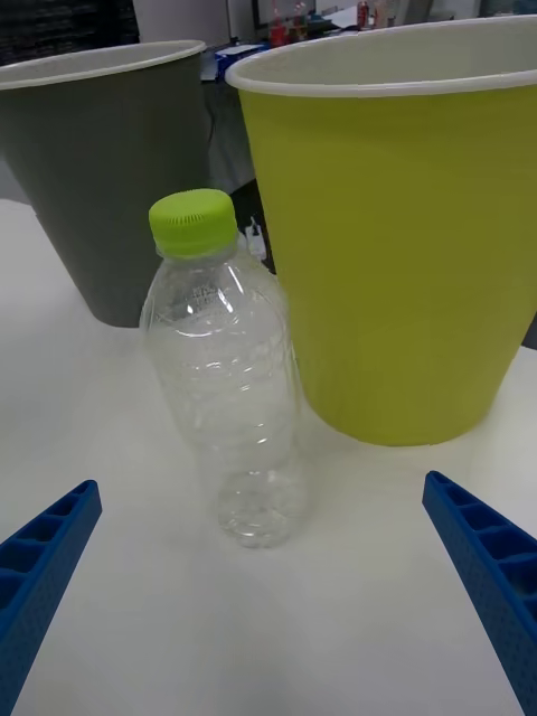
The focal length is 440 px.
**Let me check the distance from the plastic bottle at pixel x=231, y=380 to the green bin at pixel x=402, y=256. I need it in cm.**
10.0 centimetres

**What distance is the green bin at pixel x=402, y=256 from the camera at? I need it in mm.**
204 millimetres

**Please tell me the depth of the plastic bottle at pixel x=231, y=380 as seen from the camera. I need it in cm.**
17.6 centimetres

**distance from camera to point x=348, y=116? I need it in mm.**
168 millimetres

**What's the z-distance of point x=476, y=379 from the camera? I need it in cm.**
27.0 centimetres

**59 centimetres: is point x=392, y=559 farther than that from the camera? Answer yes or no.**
No

